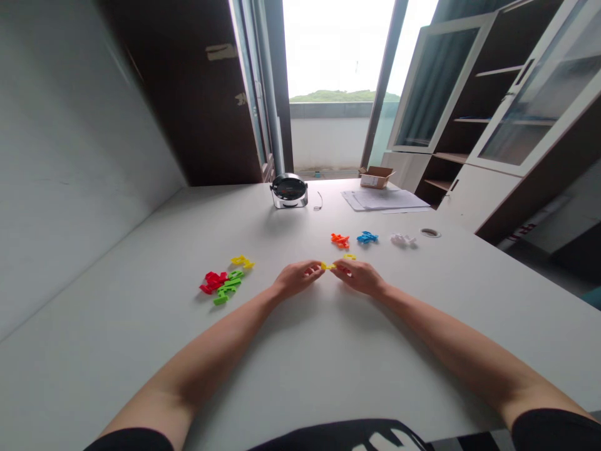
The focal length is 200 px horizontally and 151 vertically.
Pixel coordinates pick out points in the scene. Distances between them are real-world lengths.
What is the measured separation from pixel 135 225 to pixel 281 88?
1.76 meters

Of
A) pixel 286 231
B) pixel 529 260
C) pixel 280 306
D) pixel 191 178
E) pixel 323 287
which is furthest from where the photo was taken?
pixel 529 260

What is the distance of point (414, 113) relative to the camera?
1648 millimetres

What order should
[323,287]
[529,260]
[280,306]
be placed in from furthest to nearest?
[529,260]
[323,287]
[280,306]

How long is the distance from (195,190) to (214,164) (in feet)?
0.70

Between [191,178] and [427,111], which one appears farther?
[427,111]

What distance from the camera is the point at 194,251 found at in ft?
2.27

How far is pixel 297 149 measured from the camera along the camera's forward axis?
3174mm

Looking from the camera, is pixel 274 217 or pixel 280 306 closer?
pixel 280 306

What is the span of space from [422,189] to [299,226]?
69.70 inches

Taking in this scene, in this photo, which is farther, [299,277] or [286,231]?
[286,231]

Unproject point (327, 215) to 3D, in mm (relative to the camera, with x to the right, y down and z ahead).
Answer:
(112, -56, 795)

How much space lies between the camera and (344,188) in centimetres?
104.1

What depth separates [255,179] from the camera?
3.759 ft

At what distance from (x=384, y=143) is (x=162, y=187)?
205.1 centimetres

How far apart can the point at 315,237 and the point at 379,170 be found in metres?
0.67

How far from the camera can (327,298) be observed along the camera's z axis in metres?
0.44

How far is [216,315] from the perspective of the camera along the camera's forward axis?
1.443 feet

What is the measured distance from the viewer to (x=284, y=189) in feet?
2.55

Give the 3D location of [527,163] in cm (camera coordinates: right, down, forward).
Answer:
(135.6, -49.2, 112.3)

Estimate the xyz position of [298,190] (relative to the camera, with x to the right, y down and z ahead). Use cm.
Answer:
(-0.8, -19.1, 79.3)

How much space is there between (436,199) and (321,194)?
1.48 m

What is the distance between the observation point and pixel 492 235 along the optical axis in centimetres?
148.5
